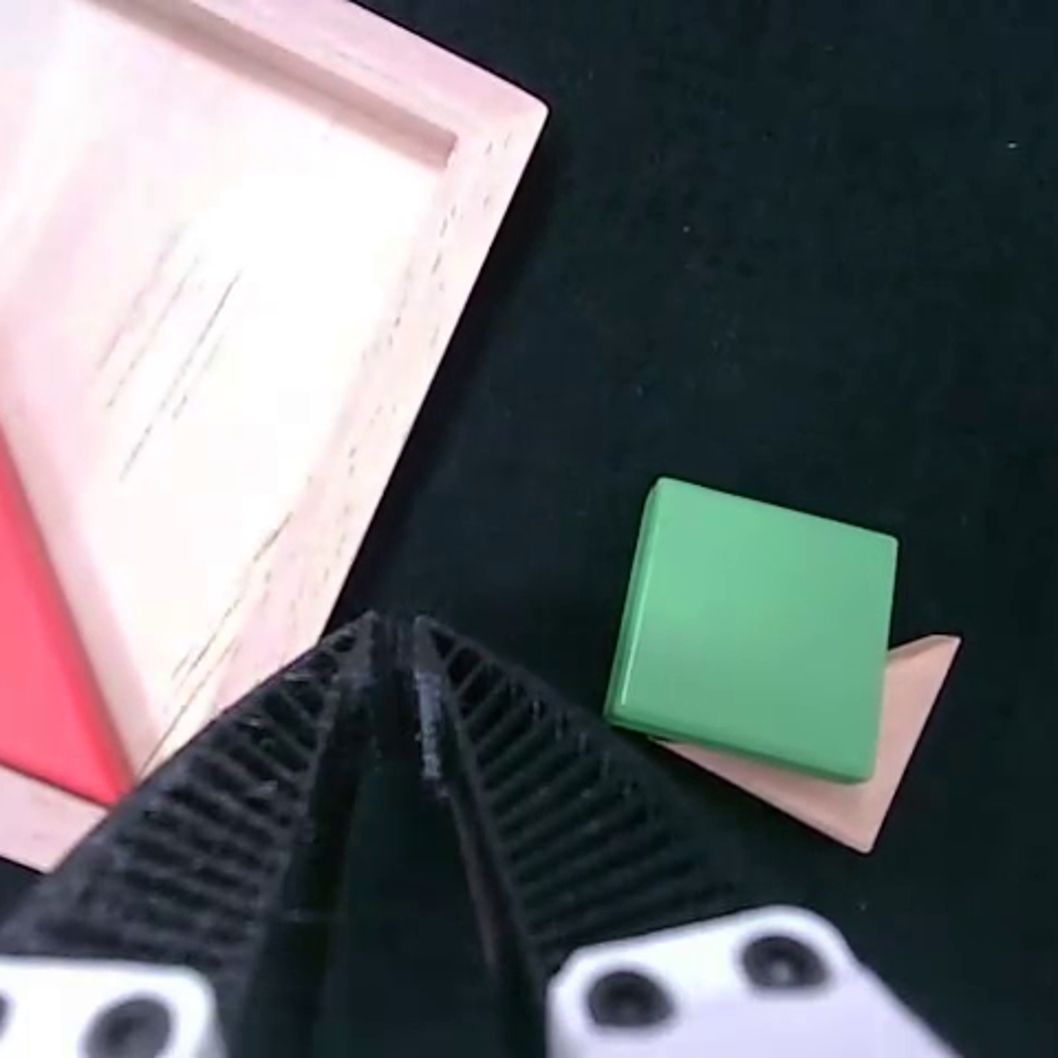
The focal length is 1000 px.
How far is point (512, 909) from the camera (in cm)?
8.6
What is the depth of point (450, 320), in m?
0.142
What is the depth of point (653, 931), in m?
0.083
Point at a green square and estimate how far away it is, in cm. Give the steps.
Pixel: (754, 627)
Endpoints: (626, 599), (885, 662)
Apparent span = sqrt((885 - 626)^2 + (662 - 599)^2) = 267 px
Actual span: about 3.6 cm
Distance from the camera = focal length * actual span / apparent span = 1000 * 3.6 / 267 = 13.5 cm
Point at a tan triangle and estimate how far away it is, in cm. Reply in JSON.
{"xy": [887, 748], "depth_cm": 14.3}
